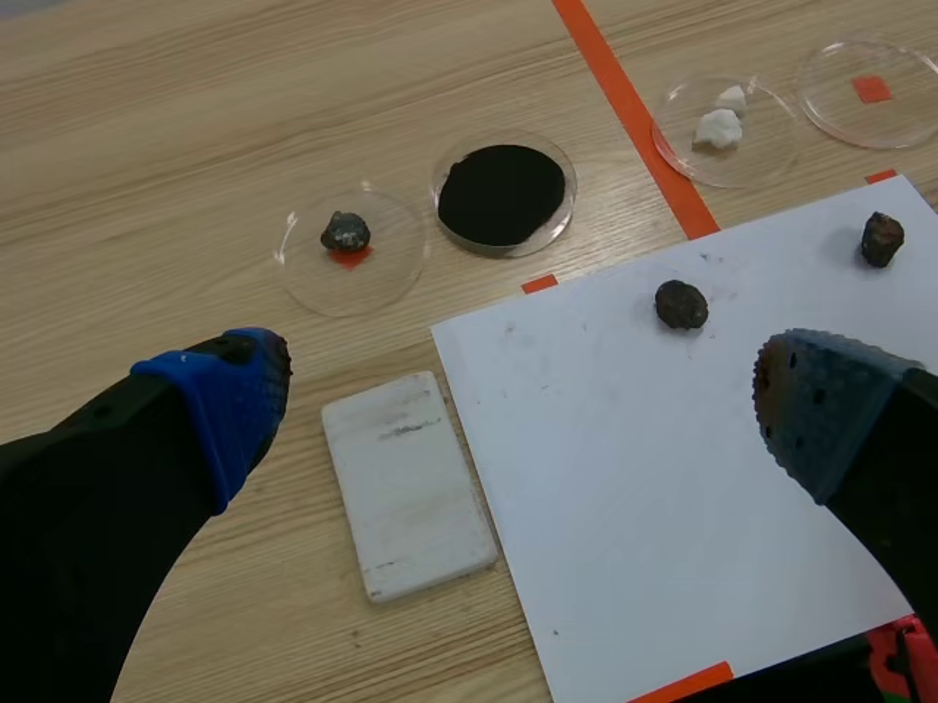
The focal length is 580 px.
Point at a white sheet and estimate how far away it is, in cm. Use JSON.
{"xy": [689, 482], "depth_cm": 28.2}
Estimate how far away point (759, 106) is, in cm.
37.3
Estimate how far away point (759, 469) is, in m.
0.28
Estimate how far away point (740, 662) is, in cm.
24.9
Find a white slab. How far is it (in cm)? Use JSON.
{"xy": [408, 482], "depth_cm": 28.3}
